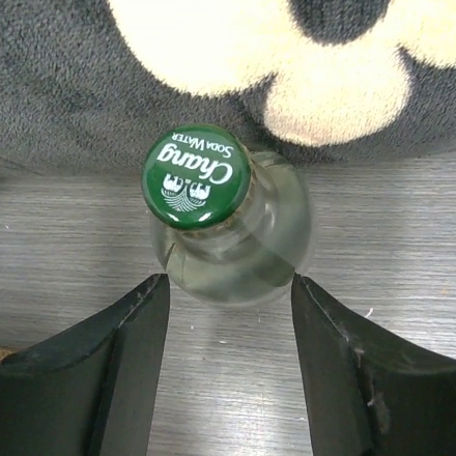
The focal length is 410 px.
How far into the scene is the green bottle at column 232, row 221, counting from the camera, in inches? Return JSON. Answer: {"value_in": 4.1}
